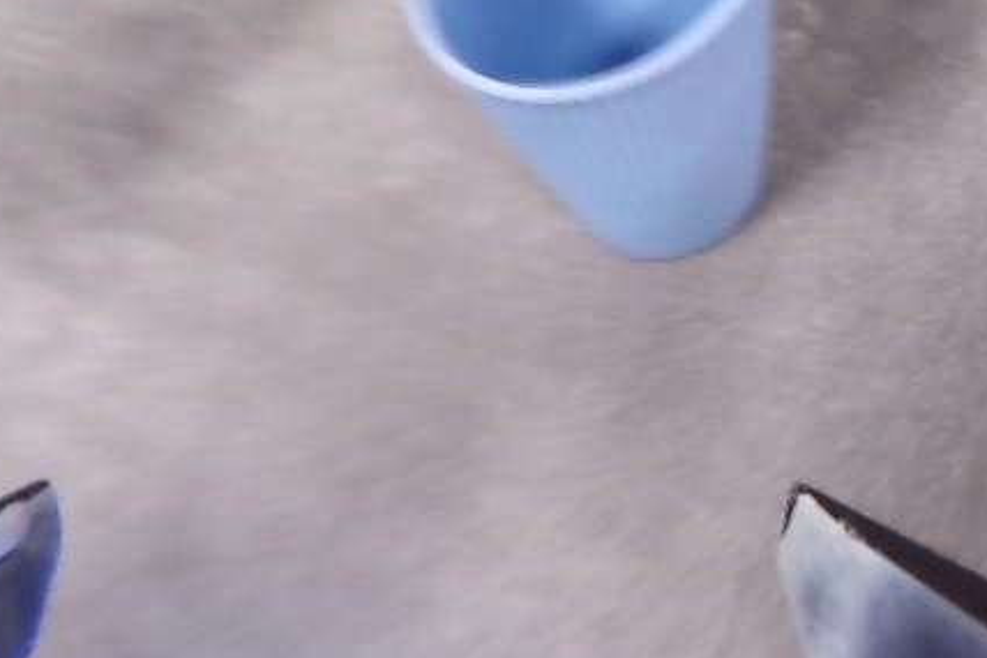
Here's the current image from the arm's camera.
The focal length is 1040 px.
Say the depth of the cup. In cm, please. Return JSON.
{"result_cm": 29.8}
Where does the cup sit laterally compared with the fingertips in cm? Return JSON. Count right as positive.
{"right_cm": 5.2}
